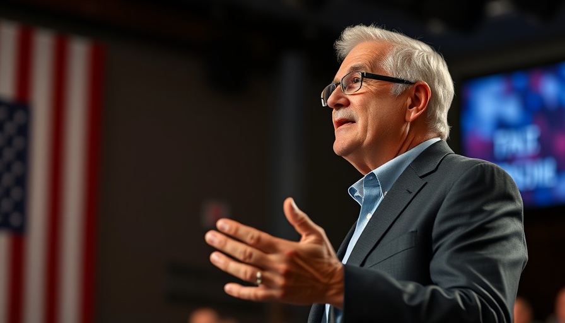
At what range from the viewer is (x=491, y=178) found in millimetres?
2878

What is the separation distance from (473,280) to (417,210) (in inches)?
14.2

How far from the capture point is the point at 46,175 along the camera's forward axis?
1340cm

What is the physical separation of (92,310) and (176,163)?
94.1 inches

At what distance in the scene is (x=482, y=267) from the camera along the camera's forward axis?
2635 mm

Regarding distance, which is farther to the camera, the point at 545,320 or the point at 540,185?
the point at 545,320

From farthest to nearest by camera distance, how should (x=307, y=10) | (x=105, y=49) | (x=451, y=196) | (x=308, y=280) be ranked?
(x=105, y=49), (x=307, y=10), (x=451, y=196), (x=308, y=280)

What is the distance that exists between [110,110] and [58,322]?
255 cm

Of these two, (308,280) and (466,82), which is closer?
(308,280)

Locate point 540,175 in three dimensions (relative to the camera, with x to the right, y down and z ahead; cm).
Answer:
(228, 12, 1284)

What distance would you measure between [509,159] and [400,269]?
10.5 metres

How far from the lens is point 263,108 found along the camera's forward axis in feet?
55.7

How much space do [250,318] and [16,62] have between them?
14.3ft

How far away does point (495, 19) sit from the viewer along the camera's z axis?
15.5m

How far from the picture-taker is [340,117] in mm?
3702

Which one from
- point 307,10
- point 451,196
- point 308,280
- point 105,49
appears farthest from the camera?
point 105,49

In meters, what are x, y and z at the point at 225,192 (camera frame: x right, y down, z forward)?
(-0.63, 0.34, 16.08)

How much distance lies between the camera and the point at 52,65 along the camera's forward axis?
1371cm

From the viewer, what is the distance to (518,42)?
1646cm

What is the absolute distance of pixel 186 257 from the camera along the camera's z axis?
1525cm

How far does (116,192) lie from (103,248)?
66 centimetres

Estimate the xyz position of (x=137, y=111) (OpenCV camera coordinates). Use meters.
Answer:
(-1.50, -0.51, 14.95)

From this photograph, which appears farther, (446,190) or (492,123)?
(492,123)
